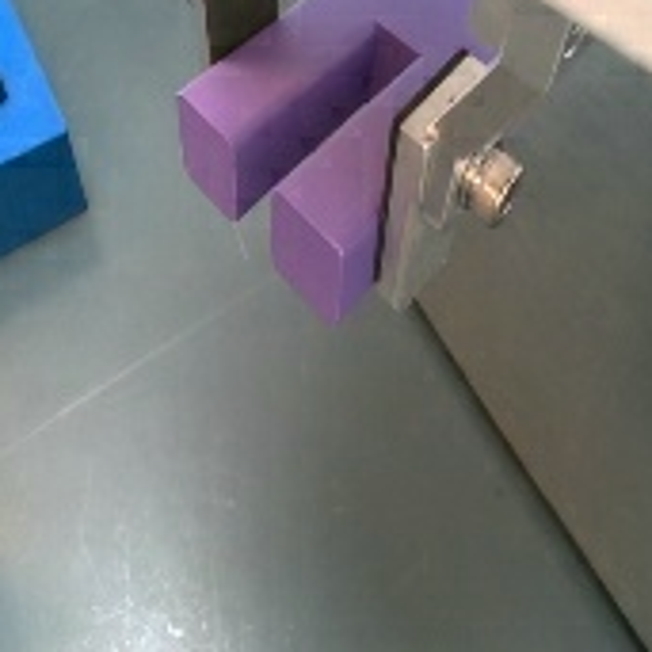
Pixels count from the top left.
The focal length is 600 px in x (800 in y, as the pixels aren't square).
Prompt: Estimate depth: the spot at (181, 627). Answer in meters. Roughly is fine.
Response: It's roughly 0.26 meters from the lens.

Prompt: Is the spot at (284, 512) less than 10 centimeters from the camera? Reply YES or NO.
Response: NO.

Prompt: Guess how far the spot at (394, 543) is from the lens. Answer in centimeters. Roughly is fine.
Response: 29 centimeters or so.

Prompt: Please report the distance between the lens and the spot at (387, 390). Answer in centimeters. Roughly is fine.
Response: 32 centimeters.

